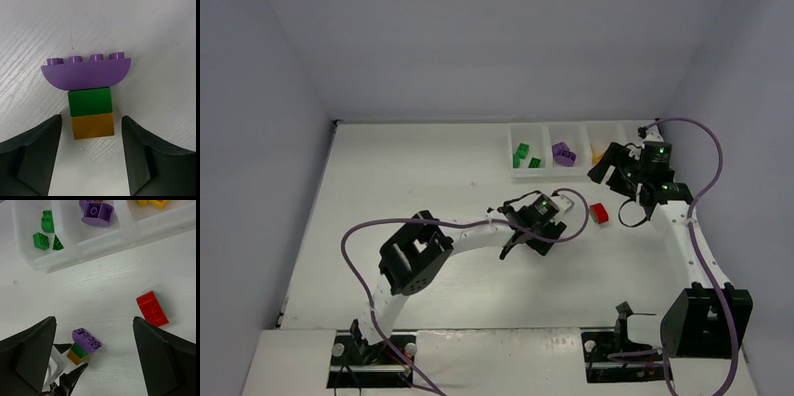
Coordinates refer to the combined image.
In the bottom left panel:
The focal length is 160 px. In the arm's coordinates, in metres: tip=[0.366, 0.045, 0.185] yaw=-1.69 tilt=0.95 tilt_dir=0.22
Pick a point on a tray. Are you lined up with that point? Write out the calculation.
Tray: pixel (86, 253)
Where the gripper would land if it went straight down: (135, 309)
Offset right in the picture ≈ -0.090 m
Offset up in the picture ≈ 0.114 m
Picture right, in the arm's axes = (cos(yaw), sin(yaw)) = (cos(-1.69), sin(-1.69)) = (-0.119, -0.993)
Picture up, in the arm's axes = (-sin(yaw), cos(yaw)) = (0.993, -0.119)
Move = offset right · picture right + offset up · picture up = -0.090 · (-0.119, -0.993) + 0.114 · (0.993, -0.119) = (0.124, 0.076) m
Target = tip + move = (0.366, 0.045) + (0.124, 0.076) = (0.490, 0.121) m
Length of the move = √(0.124² + 0.076²) = 0.145 m
Lined up (within 0.02 m)? 0.145 ≥ 0.02, so no
